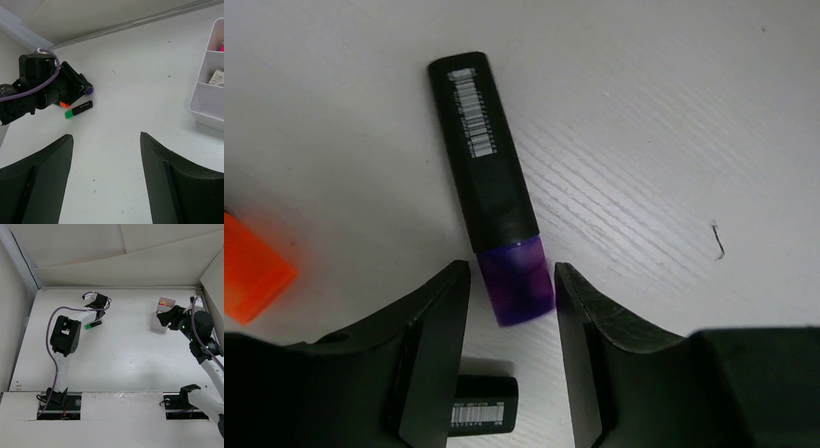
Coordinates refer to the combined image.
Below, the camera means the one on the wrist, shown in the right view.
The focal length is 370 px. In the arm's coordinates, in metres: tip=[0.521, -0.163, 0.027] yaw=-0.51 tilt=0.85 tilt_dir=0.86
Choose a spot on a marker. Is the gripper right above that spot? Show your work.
Marker: at (488, 177)
Where the gripper would land: (510, 269)
Gap right in the picture ~ -0.010 m
Gap up in the picture ~ 0.036 m
Picture right, in the arm's axes = (cos(yaw), sin(yaw)) = (cos(-0.51), sin(-0.51)) = (0.873, -0.488)
Picture up, in the arm's axes = (-sin(yaw), cos(yaw)) = (0.488, 0.873)
Move = gap right * picture right + gap up * picture up = -0.010 * (0.873, -0.488) + 0.036 * (0.488, 0.873) = (0.009, 0.036) m
Goal = tip + move = (0.521, -0.163) + (0.009, 0.036) = (0.530, -0.127) m
Length of the move = sqrt(0.009**2 + 0.036**2) = 0.037 m
Lined up (within 0.02 m)? 0.037 >= 0.02, so no
